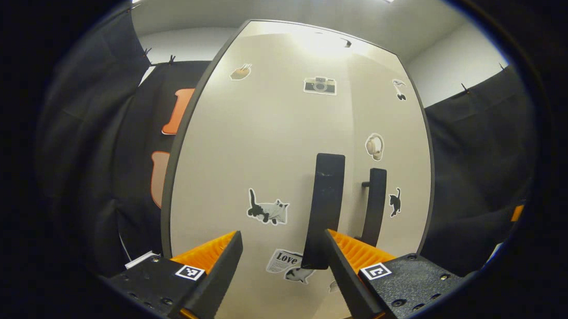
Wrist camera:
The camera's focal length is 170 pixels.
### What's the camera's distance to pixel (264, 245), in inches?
7.8 in.

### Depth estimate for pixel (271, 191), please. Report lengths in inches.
8.6 in.

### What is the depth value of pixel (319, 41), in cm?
32.0 cm.

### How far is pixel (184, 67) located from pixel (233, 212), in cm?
103.7 cm.

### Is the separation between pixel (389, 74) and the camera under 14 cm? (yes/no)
No.

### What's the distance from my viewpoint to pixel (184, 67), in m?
0.724 m.

